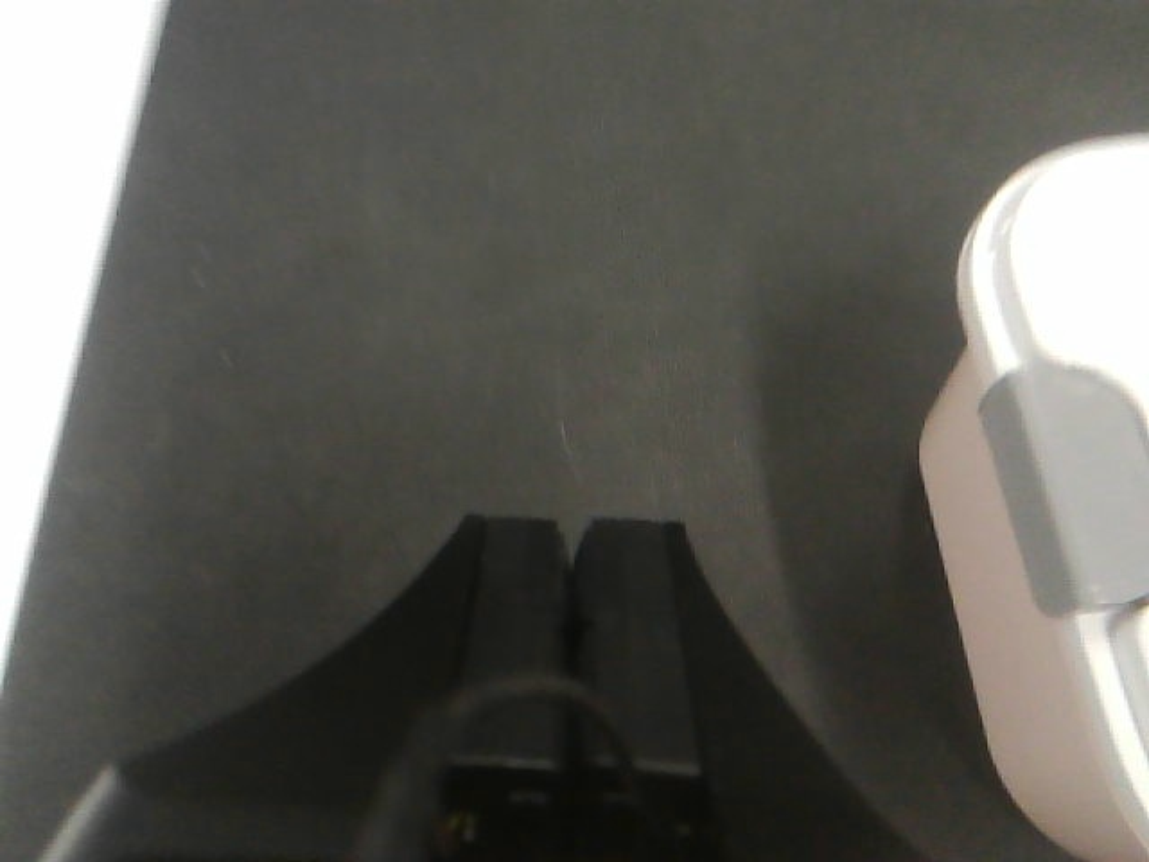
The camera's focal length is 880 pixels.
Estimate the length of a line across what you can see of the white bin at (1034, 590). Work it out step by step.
True size ≈ 22.4 cm
Edges: (1034, 162), (1034, 823)
Apparent size = 823 − 162 = 661 px
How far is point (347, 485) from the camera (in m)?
0.400
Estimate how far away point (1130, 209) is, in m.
0.263
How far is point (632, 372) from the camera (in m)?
0.423
